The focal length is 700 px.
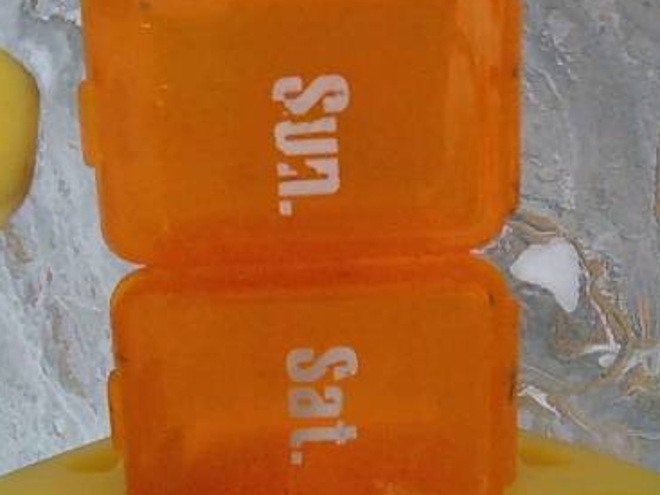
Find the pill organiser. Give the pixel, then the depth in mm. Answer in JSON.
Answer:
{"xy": [297, 303], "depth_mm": 67}

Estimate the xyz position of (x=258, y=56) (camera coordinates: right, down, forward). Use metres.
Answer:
(-0.006, -0.017, 0.062)

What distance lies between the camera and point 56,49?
0.265 metres

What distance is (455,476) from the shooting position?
71mm

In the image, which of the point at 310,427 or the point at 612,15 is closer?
the point at 310,427

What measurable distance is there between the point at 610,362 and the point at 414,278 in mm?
159

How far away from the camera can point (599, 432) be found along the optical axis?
0.205m

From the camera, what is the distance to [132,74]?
0.062 meters

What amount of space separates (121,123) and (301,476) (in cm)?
3.8

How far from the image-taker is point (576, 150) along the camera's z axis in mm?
213

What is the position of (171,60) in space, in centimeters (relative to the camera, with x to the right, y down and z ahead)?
(-1.4, -1.7, 6.1)

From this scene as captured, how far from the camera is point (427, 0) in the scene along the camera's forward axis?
0.203 feet

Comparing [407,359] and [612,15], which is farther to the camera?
[612,15]

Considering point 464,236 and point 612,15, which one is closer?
point 464,236

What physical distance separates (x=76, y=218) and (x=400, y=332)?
0.214 m

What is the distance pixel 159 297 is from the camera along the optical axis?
66 mm

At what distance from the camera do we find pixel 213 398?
0.226 feet
